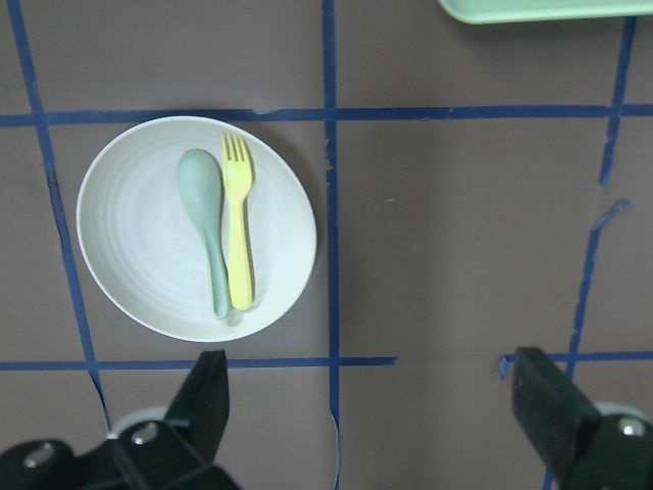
is the plate located at (134, 256) over 40 cm wide
Return a boolean. False
